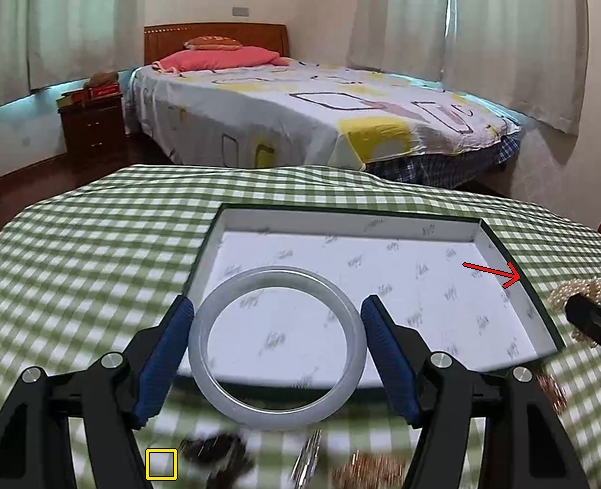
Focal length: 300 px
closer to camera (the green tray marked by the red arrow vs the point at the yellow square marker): The point at the yellow square marker
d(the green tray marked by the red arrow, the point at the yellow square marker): 36.2 cm
